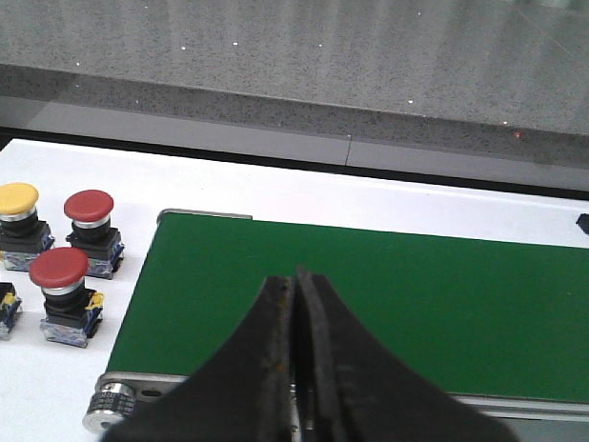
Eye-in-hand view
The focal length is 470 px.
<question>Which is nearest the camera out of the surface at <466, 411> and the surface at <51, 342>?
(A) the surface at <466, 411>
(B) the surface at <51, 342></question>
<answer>(A) the surface at <466, 411></answer>
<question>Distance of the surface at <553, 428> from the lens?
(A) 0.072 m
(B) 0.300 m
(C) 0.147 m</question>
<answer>(B) 0.300 m</answer>
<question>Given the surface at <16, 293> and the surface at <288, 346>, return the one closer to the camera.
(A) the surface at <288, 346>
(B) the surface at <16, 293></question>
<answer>(A) the surface at <288, 346></answer>
